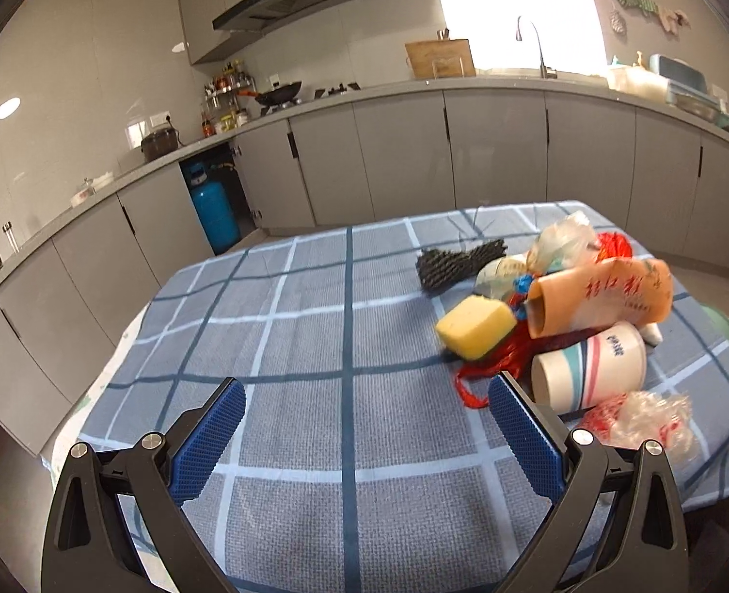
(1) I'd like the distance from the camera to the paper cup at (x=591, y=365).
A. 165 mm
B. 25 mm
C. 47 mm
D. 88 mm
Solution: A
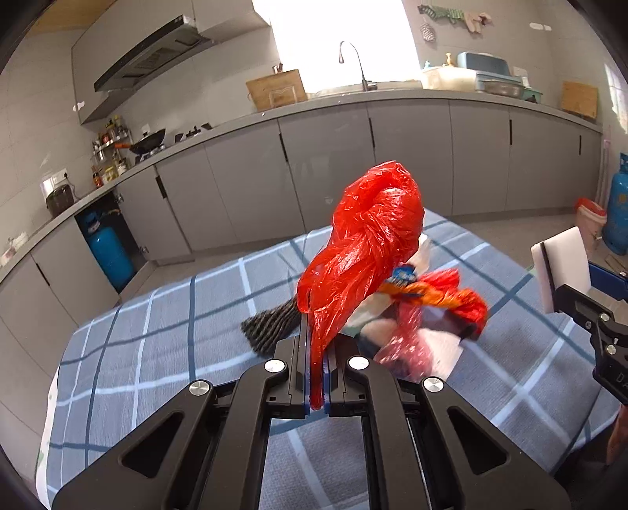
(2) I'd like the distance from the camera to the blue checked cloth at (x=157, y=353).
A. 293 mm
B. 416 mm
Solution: A
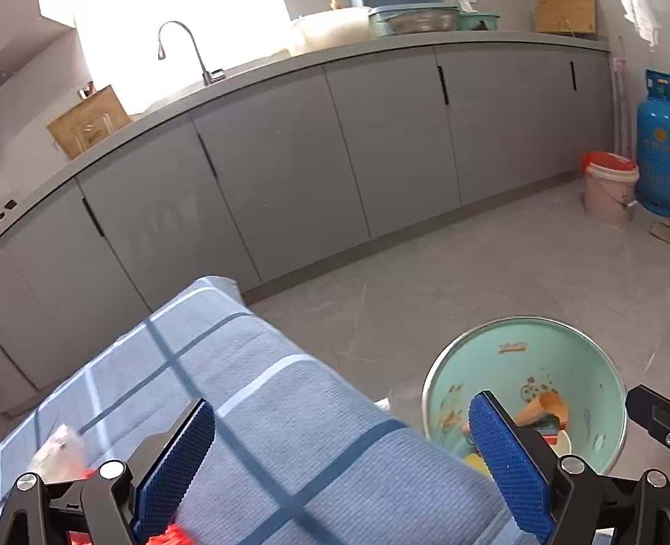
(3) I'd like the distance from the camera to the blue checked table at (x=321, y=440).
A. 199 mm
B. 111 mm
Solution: A
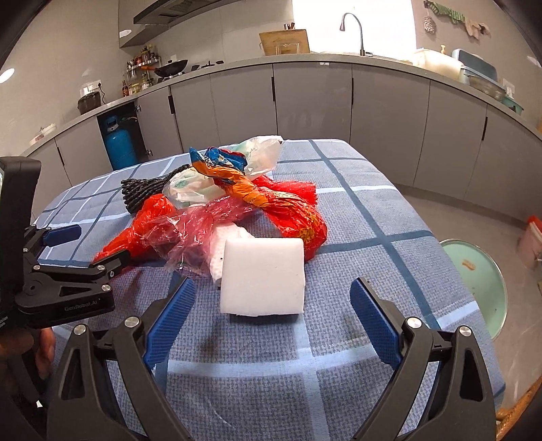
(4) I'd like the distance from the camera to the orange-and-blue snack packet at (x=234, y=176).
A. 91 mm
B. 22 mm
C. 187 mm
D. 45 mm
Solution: C
